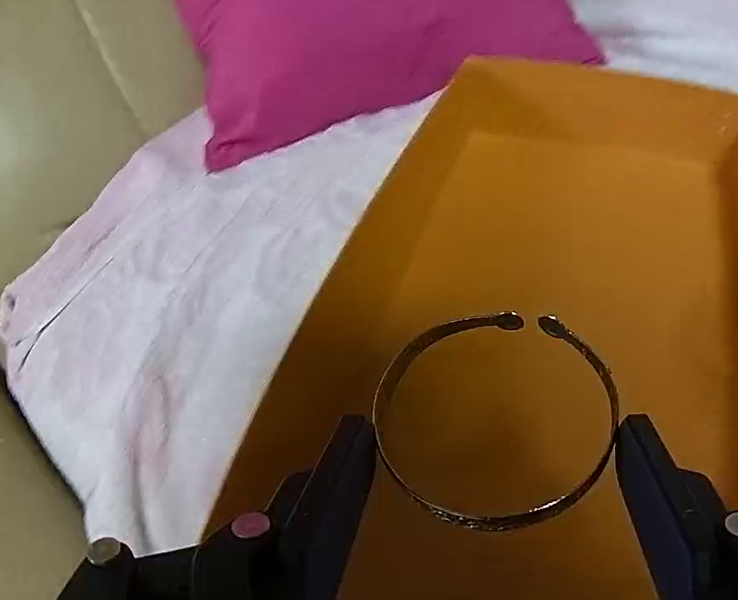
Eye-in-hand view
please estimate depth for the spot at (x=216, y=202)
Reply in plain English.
Approximately 356 millimeters.

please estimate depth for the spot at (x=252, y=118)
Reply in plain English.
Approximately 372 millimeters.

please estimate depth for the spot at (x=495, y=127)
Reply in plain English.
Approximately 332 millimeters.

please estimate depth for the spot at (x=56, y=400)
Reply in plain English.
Approximately 307 millimeters.

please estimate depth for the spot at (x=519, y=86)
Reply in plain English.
Approximately 305 millimeters.

